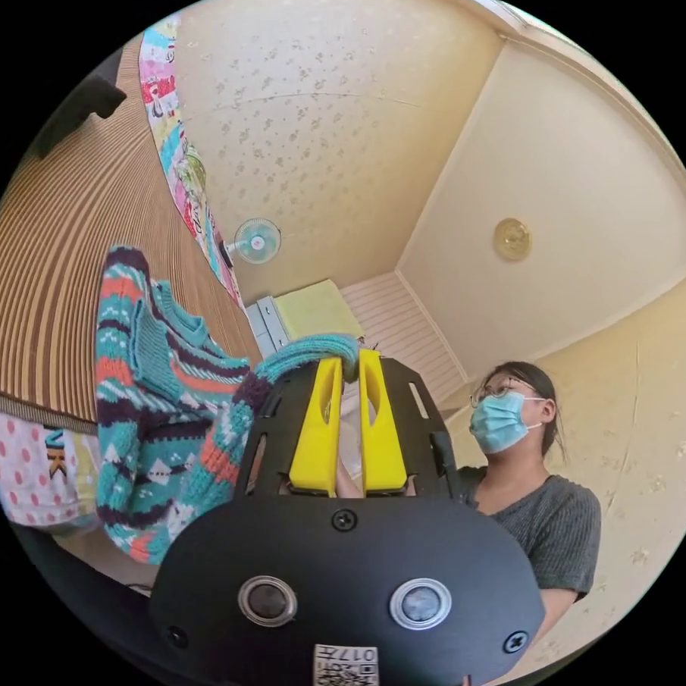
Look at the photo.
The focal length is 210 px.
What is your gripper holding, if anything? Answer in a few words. the sleeve of a patterned knit sweater
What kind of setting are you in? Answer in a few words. a room with patterned wallpaper
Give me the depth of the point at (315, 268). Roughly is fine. Its depth is about 3.2 meters.
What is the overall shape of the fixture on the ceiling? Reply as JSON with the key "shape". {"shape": "round"}
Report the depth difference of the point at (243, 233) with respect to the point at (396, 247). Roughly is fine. -1.7 meters.
